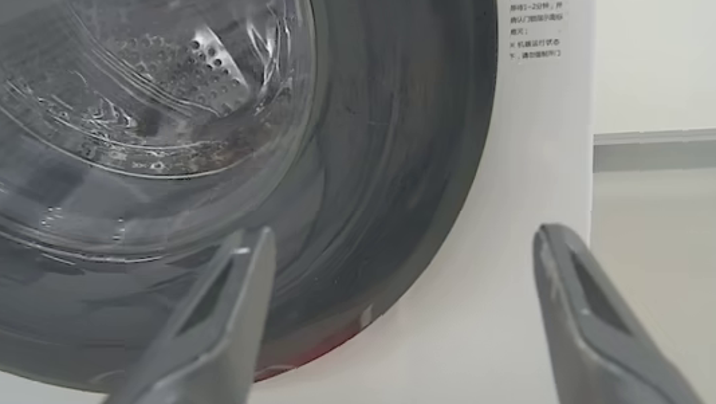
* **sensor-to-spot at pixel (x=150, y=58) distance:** 0.43 m
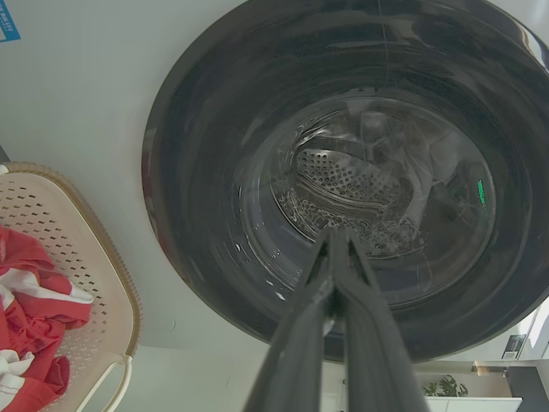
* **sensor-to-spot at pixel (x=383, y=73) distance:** 0.28 m
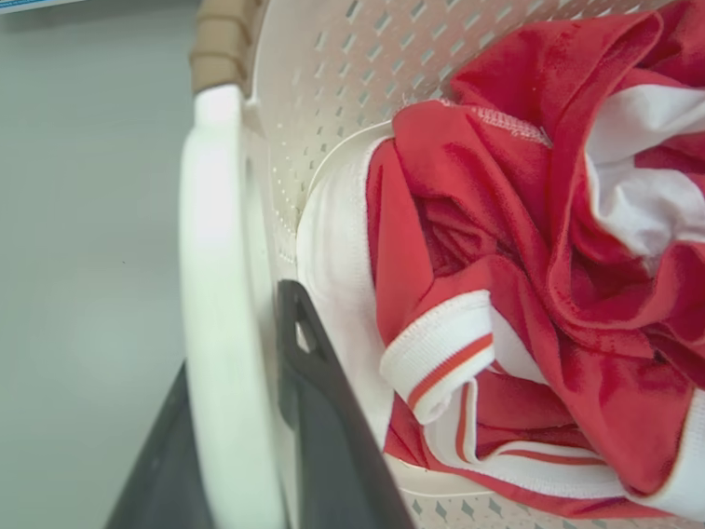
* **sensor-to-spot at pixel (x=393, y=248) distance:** 0.15 m
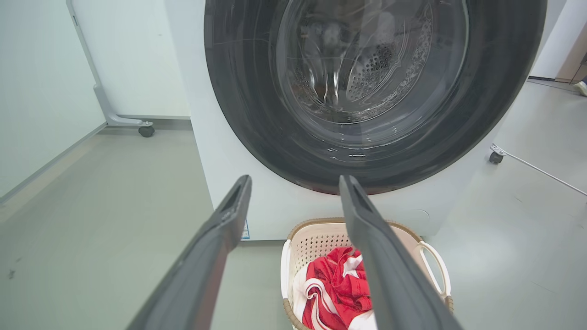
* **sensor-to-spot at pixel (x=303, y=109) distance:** 0.40 m
